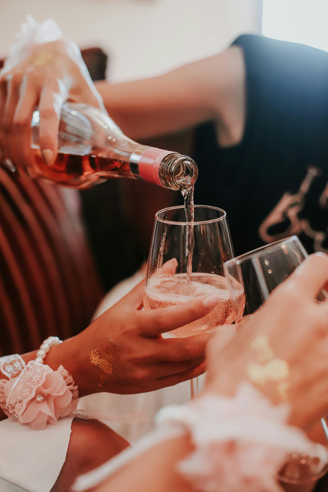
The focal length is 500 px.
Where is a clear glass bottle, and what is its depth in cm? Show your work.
Position in the image: (106, 154)
Edge pixels: (33, 136), (196, 173)
Apparent size = sqrt((196 - 33)^2 + (173 - 136)^2) = 167 px
Real size ≈ 15.0 cm
Distance from the camera = focal length * real size / apparent size = 500 * 15.0 / 167 = 44.9 cm
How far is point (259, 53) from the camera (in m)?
0.59
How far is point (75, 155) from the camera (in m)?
0.46
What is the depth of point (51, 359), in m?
0.39
